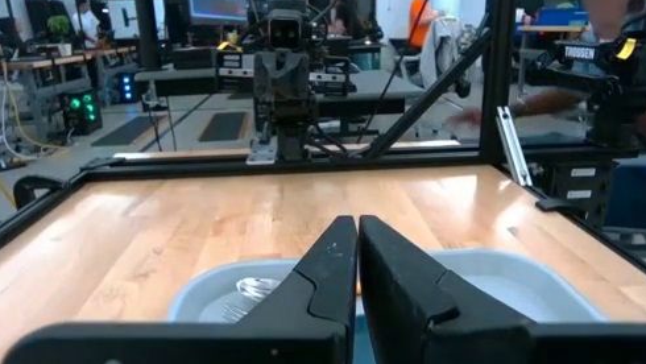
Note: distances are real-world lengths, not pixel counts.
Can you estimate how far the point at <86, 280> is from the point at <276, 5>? ~43.6 centimetres
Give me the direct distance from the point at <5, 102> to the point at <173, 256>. 477.6 centimetres
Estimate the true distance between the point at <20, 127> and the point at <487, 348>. 491.8 centimetres
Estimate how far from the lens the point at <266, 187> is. It's 70.3 centimetres away.
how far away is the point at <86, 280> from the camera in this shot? The camera is 45.4 centimetres from the point at <86, 280>.
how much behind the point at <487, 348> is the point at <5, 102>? Depth difference is 409.1 centimetres.
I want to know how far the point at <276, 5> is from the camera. Depth: 61.4 centimetres.
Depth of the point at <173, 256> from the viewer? The point at <173, 256> sits about 49.8 centimetres away.
